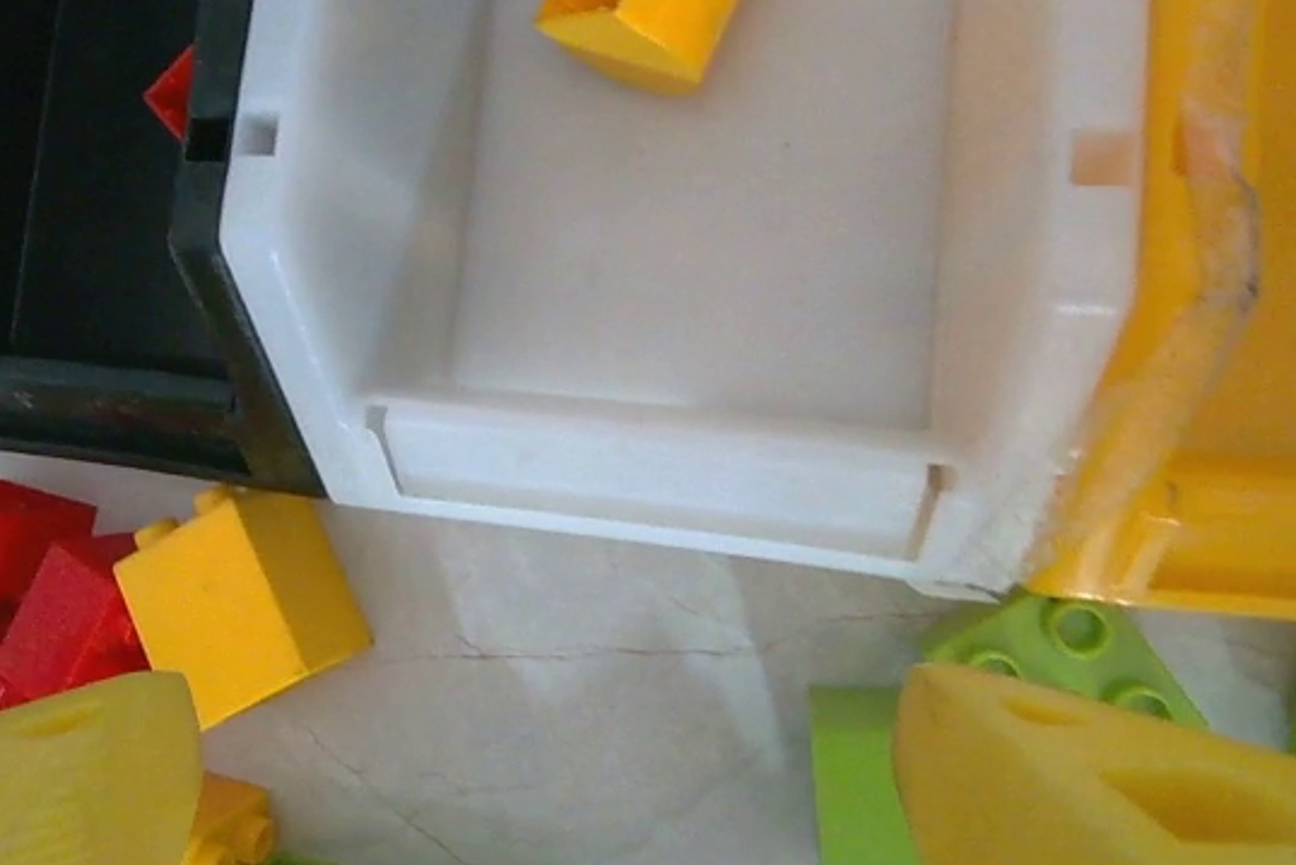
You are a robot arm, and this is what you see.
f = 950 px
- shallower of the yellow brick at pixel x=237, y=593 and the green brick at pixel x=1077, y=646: the green brick
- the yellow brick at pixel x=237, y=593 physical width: 41 mm
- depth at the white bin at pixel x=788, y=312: 193 mm
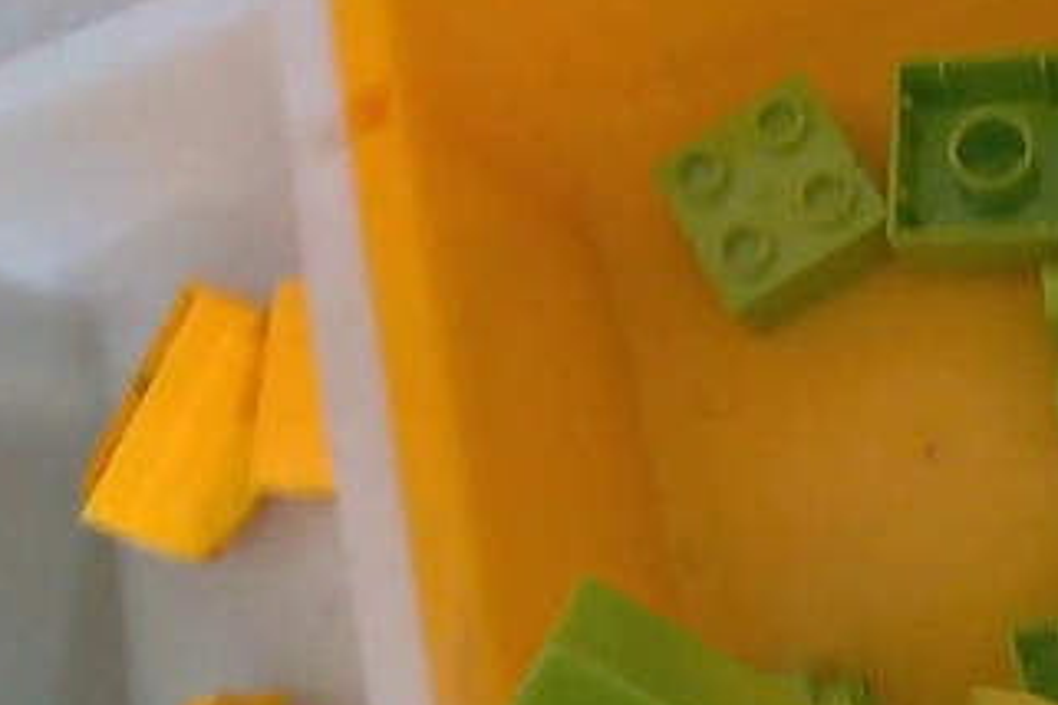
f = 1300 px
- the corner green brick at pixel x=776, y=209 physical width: 31 mm
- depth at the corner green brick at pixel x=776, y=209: 219 mm
